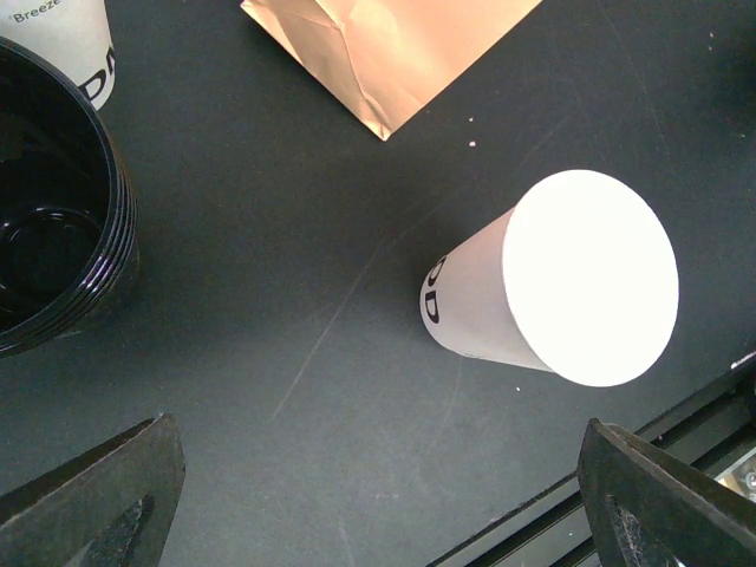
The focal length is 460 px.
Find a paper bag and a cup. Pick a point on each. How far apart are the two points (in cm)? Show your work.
Paper bag: pixel (384, 56), depth: about 22.4 cm
Cup: pixel (562, 288), depth: about 18.2 cm
Gap across the image: about 13.3 cm
Depth gap = 22.4 - 18.2 = 4.2 cm
Straight-line distance = sqrt(gap across the image^2 + depth gap^2) = sqrt(13.3^2 + 4.2^2) = 13.9 cm
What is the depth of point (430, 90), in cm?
22.6
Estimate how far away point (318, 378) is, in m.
0.254
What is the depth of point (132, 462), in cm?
7.7
